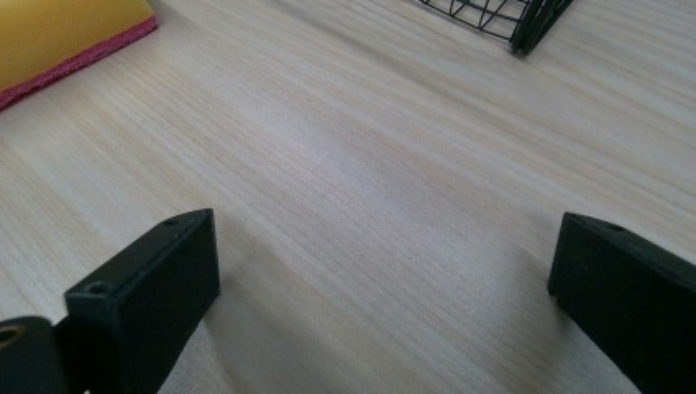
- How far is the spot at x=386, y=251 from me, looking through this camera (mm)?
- 103 millimetres
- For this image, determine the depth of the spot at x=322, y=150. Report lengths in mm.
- 120 millimetres
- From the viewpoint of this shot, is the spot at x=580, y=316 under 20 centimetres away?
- Yes
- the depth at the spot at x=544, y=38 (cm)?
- 14.3 centimetres
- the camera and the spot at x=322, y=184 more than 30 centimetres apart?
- No
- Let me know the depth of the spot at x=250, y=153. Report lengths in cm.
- 11.9 centimetres
